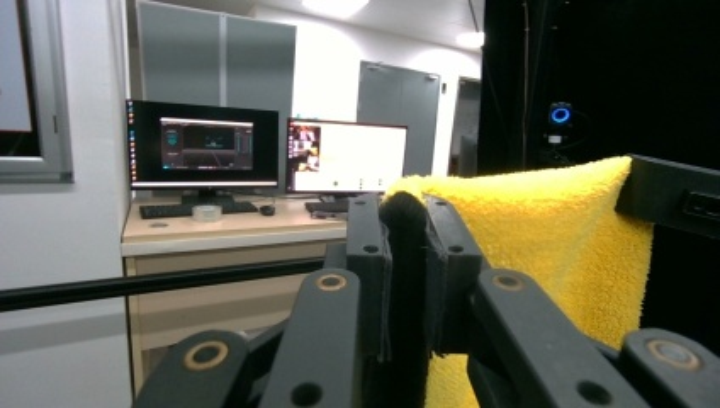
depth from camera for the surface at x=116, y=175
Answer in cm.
109.6 cm
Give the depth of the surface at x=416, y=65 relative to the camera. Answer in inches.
197.3 in
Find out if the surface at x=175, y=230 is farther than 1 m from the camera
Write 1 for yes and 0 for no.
1
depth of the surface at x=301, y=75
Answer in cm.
423.4 cm
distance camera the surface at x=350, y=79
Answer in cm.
454.3 cm
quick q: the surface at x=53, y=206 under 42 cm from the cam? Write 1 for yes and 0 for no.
0
